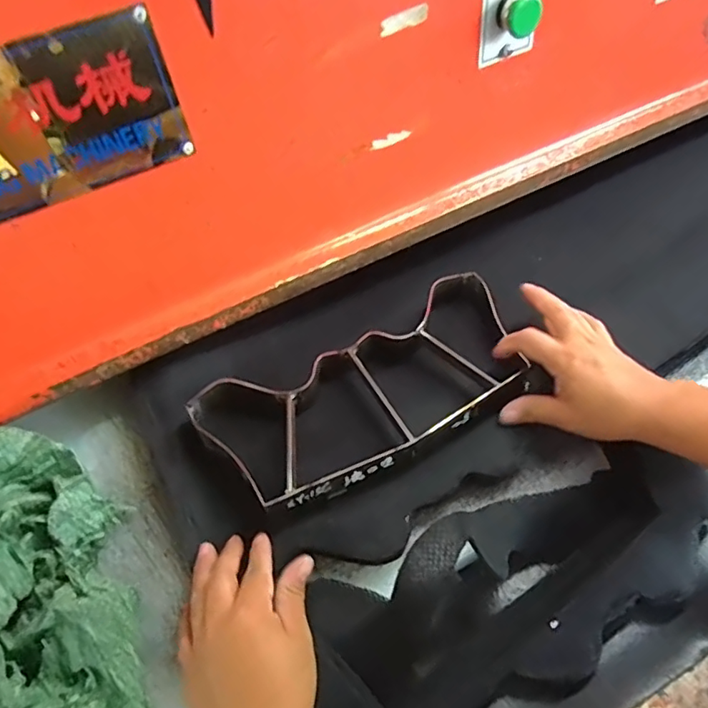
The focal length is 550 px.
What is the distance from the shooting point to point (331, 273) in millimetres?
547

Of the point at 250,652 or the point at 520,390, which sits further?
the point at 520,390

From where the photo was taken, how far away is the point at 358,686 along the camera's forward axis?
0.389 meters

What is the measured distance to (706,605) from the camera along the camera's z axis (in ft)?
1.385

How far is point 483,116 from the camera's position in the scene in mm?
534

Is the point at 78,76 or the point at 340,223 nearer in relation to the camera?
the point at 78,76

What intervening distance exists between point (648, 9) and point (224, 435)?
1.924 ft

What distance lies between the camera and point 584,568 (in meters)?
0.423

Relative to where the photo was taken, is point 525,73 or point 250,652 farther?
point 525,73

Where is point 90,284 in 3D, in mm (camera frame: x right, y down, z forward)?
(-219, -57, 453)

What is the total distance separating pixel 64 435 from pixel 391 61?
45.5 cm

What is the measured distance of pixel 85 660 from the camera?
1.240 feet

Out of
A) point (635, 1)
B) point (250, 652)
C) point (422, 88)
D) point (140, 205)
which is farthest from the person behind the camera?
point (635, 1)

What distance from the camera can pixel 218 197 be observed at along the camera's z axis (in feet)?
1.490

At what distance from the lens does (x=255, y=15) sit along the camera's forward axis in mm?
372

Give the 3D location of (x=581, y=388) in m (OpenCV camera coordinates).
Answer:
(0.179, 0.027, 0.429)

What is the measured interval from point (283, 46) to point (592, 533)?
17.31 inches

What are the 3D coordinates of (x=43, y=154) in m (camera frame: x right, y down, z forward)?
(-0.210, -0.135, 0.370)

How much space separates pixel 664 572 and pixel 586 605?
0.224 feet

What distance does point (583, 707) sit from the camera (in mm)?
388

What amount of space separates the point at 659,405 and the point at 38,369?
50.6 centimetres

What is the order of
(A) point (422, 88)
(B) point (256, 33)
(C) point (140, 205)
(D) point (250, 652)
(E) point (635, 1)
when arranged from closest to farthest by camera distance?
1. (D) point (250, 652)
2. (B) point (256, 33)
3. (C) point (140, 205)
4. (A) point (422, 88)
5. (E) point (635, 1)

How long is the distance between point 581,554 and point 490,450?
105mm
